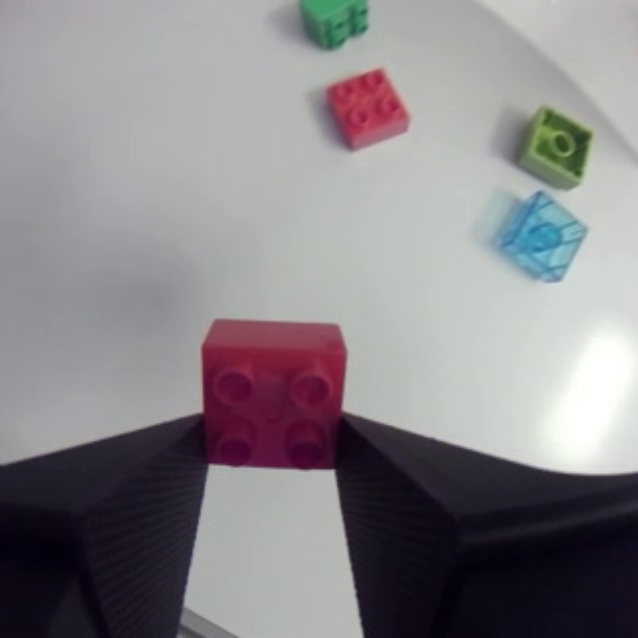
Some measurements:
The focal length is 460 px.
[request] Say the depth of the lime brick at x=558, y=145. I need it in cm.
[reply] 18.8 cm
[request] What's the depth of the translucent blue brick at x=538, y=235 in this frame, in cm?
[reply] 18.6 cm
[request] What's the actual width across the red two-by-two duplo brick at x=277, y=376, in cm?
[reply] 3.0 cm
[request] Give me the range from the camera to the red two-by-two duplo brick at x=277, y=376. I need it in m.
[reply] 0.095 m
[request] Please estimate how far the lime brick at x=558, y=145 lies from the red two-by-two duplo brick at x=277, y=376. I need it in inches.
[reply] 7.6 in
